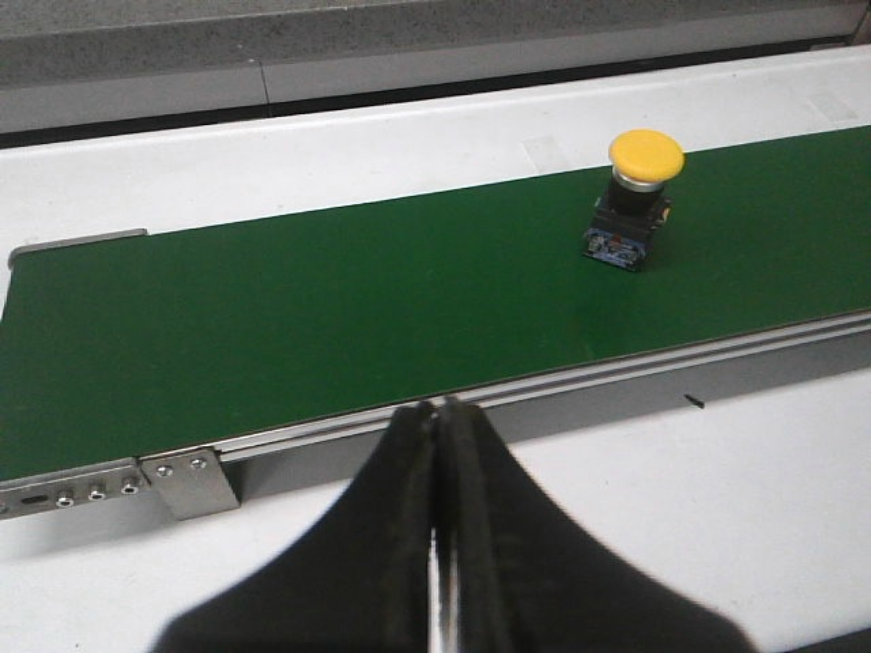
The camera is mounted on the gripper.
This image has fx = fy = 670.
Q: How wide is the yellow button, so I know how far to open the claw?
A: 3.6 cm
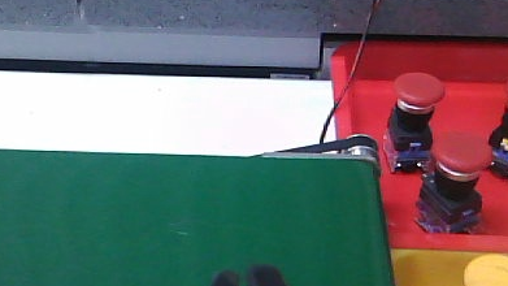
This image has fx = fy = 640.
Q: How wide is the red button at pixel [417, 89], so I know how far to open the claw?
A: 3.4 cm
